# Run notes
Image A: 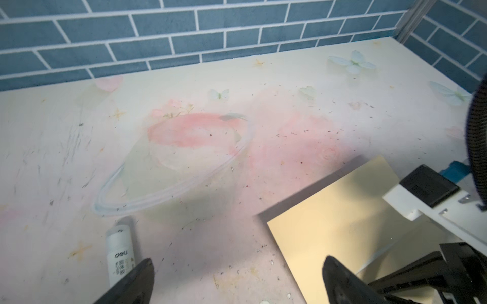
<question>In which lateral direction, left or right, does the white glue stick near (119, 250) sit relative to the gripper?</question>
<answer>left</answer>
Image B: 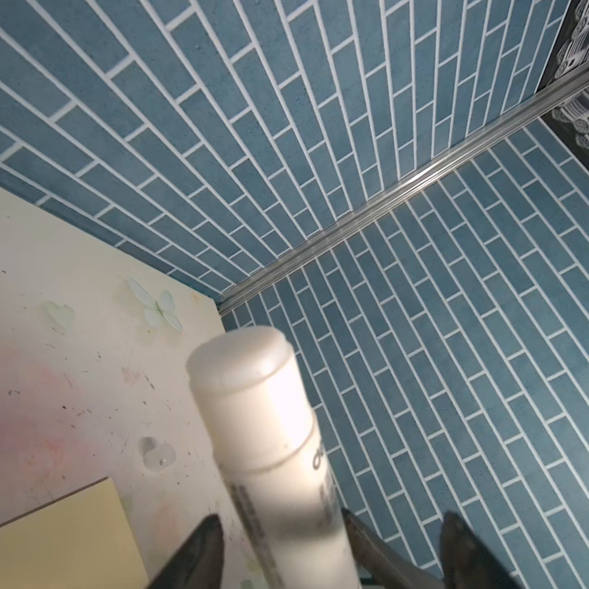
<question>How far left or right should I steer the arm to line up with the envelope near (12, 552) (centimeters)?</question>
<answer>23.4 to the left</answer>
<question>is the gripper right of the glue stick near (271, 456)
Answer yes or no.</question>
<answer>yes</answer>
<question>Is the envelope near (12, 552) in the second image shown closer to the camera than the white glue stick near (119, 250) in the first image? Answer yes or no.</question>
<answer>no</answer>
